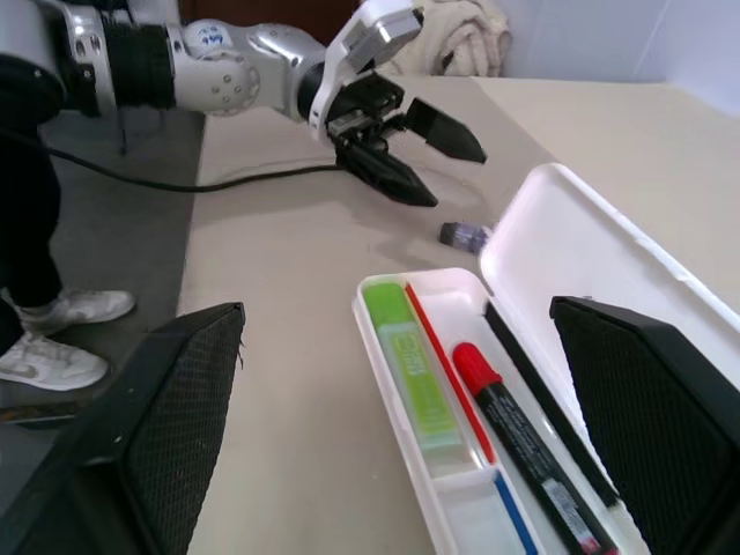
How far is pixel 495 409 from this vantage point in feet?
0.802

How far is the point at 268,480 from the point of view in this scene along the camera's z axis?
21.8 cm

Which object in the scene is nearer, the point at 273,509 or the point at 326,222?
the point at 273,509

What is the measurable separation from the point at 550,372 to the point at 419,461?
0.102 metres

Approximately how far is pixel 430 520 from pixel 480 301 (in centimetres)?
15.4

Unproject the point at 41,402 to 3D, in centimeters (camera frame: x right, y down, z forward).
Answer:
(-68.5, 27.0, 95.3)

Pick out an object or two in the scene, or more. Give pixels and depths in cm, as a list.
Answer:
- tray (472, 507): 21.3 cm

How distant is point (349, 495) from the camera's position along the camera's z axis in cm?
21.7

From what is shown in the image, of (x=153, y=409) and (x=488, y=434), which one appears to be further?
(x=488, y=434)

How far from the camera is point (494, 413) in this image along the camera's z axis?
0.244 metres

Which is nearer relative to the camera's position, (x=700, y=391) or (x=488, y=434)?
(x=700, y=391)

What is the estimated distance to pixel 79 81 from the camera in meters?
0.288

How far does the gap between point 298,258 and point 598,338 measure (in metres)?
0.281

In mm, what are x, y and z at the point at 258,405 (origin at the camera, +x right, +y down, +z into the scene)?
(-58, 71, 249)

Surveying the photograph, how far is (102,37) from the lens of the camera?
0.938ft

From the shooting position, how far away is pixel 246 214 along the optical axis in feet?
1.255

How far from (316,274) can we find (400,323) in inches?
3.37

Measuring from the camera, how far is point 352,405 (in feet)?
0.839
